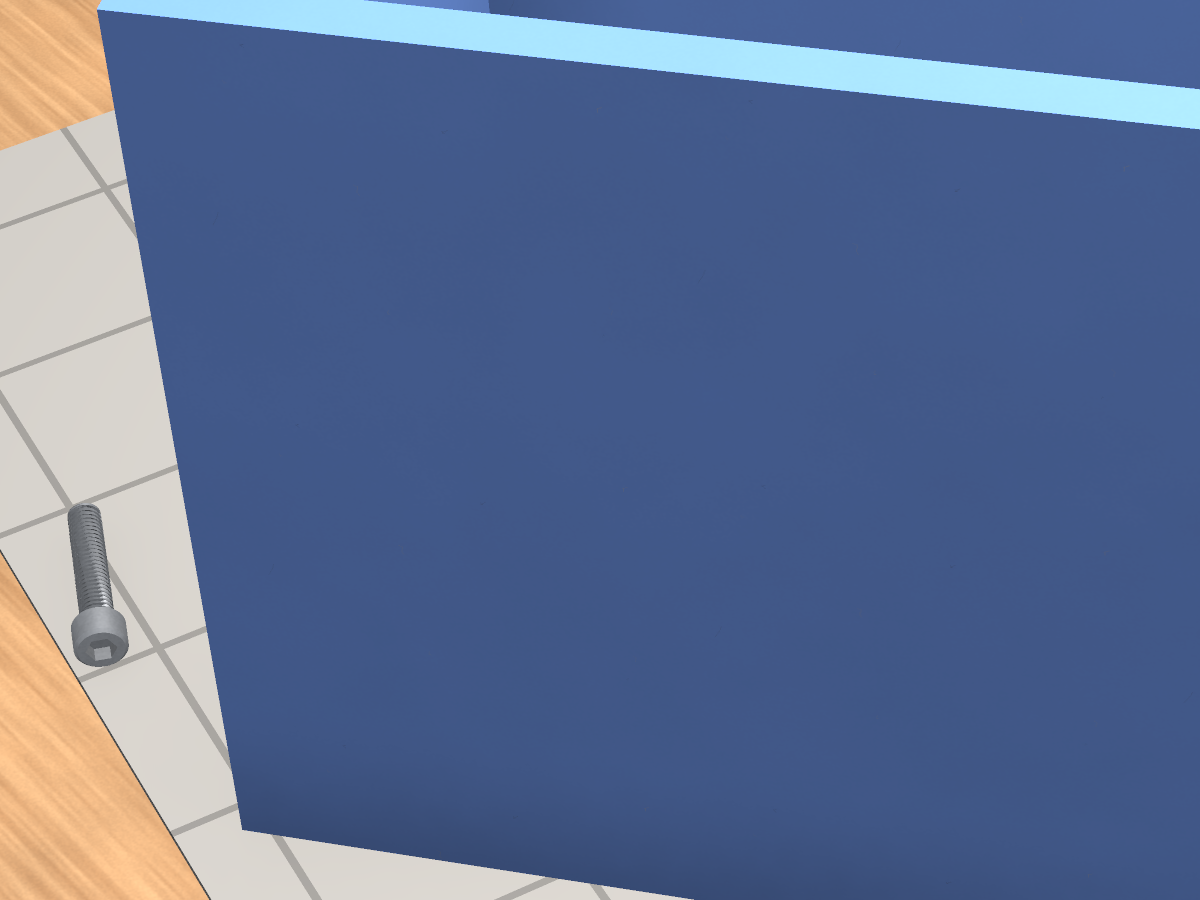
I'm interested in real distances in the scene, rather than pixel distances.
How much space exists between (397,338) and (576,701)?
98mm

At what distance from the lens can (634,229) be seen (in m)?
0.690

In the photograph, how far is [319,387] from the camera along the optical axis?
29.00 inches

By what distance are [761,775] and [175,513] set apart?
0.621 feet

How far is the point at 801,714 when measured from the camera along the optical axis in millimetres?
767

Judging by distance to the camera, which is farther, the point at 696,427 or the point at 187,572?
the point at 187,572

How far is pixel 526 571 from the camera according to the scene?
758mm

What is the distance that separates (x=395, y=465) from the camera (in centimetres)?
74.6

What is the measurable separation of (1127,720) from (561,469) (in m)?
0.119

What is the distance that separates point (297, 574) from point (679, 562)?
8.1 cm

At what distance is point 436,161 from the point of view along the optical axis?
0.690 metres

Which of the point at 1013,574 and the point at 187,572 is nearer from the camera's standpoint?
the point at 1013,574

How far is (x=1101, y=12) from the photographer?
868mm

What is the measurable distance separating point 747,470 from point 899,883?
0.116m

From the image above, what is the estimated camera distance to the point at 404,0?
83.8cm

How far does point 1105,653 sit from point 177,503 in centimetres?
26.4

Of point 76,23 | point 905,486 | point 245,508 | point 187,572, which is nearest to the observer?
point 905,486

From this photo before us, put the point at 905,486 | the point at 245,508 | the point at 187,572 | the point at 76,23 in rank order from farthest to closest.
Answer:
the point at 76,23, the point at 187,572, the point at 245,508, the point at 905,486

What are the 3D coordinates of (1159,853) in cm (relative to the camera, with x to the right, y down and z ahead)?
(11.1, 8.0, 77.0)

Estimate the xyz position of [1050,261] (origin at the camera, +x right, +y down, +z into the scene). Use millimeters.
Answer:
(78, -33, 672)

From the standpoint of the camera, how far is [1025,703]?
749 millimetres

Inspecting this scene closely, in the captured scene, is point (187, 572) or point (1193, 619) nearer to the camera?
point (1193, 619)

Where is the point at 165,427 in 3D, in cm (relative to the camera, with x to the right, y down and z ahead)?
(-10.4, -0.5, 93.0)
